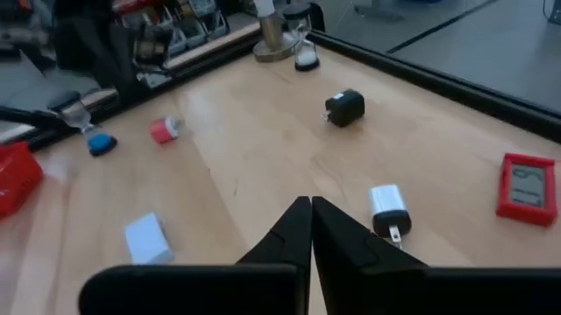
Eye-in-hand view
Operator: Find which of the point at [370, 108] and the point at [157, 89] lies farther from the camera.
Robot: The point at [157, 89].
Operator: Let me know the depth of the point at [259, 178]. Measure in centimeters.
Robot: ~33.3 cm.
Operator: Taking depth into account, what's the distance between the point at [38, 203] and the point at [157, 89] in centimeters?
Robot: ~28.4 cm.
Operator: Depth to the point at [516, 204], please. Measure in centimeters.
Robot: ~22.0 cm.
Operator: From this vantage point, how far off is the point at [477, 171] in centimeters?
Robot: ~26.6 cm.
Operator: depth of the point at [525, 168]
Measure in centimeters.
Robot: ~24.2 cm.
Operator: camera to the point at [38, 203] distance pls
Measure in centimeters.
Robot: ~40.8 cm.
